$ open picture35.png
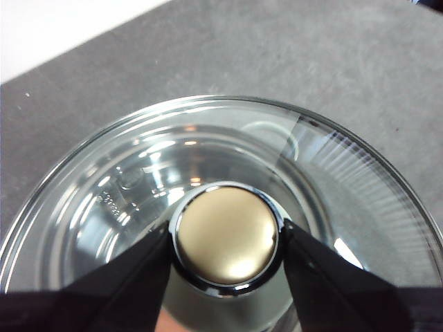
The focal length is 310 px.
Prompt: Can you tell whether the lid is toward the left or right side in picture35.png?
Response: Left.

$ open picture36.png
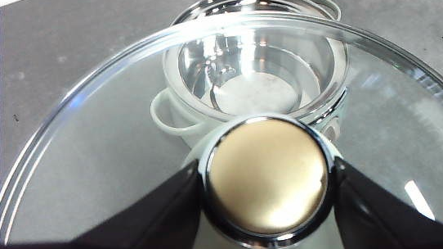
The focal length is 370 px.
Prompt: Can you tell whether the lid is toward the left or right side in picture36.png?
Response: Right.

